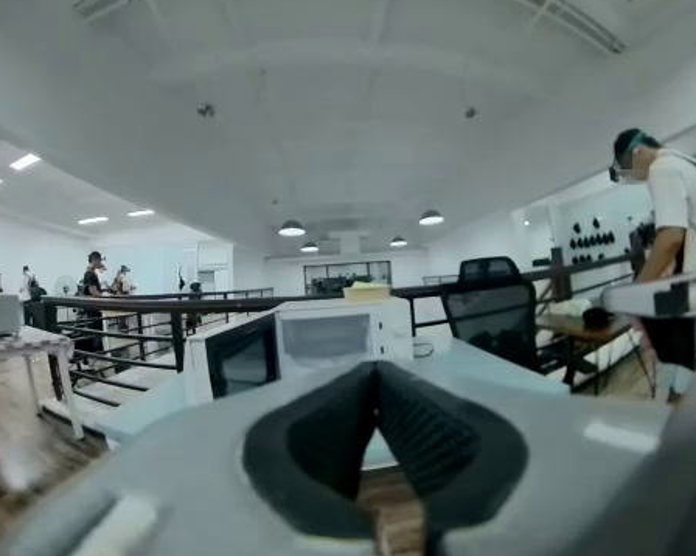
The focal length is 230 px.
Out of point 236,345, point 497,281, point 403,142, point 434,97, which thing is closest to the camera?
point 236,345

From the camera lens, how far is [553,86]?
2004 millimetres

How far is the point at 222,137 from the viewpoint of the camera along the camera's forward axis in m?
3.039

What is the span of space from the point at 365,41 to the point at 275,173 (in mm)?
2824

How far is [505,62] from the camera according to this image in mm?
1859

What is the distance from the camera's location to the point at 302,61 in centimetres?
205.3

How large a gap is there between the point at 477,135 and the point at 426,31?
2.152m

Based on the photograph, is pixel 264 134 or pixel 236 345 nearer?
pixel 236 345

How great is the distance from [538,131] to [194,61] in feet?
16.655

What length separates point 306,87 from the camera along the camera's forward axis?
2435 mm

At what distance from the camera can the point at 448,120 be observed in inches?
118.05

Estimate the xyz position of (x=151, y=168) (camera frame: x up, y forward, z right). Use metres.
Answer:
(1.386, 2.477, -2.704)

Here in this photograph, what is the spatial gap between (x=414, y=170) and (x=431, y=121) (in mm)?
1238

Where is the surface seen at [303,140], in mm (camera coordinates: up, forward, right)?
(2203, 3380, -748)

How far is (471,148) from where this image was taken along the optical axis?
11.704ft

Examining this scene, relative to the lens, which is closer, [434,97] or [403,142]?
[434,97]

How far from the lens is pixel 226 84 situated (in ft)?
7.181

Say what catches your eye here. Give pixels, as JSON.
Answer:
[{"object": "microwave", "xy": [334, 336]}]
